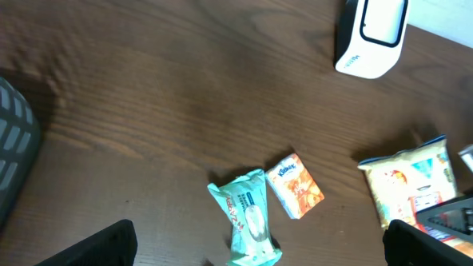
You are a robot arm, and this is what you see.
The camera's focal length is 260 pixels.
Moving straight along its axis, the tool tip reaches the level of the green packet at (240, 196) after 18 centimetres.
Measured from the fingertips, the cream snack bag at (411, 179) is 35 centimetres away.
The gripper is lined up with the white scanner at (371, 26) once it moves 17 centimetres right and 6 centimetres up.
Horizontally, the green packet at (240, 196) is offset from the gripper to the left.
